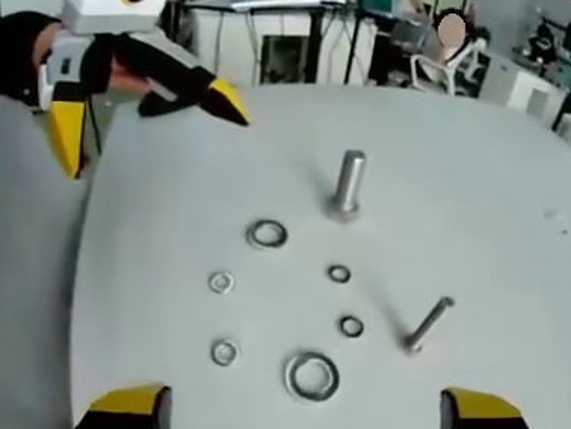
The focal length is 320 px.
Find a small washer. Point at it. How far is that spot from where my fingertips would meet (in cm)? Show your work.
Where the fingertips would meet: at (300, 398), depth ≈ 12.5 cm
Small washer: at (268, 234), depth ≈ 27.4 cm
Ahead = object depth - fingertip depth = 27.4 - 12.5 = 14.9 cm
Right of the fingertips ≈ -2.3 cm
Down from the fingertips ≈ -7.6 cm
Distance = √(ahead² + right² + down²) = √(14.9² + (-2.3)² + (-7.6)²) = 16.9 cm
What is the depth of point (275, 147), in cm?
37.9
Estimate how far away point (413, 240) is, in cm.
28.7
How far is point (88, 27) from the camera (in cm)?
13.0
